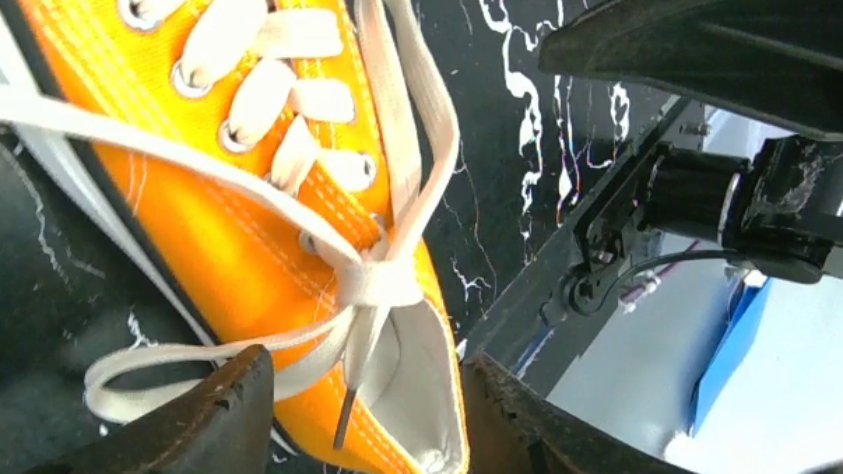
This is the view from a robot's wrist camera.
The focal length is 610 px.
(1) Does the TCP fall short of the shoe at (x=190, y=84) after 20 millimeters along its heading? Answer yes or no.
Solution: Yes.
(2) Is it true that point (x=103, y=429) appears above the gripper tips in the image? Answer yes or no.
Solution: No.
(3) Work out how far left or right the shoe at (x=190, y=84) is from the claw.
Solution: Left: 0.039 meters.
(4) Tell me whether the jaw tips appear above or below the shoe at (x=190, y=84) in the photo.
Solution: Below.
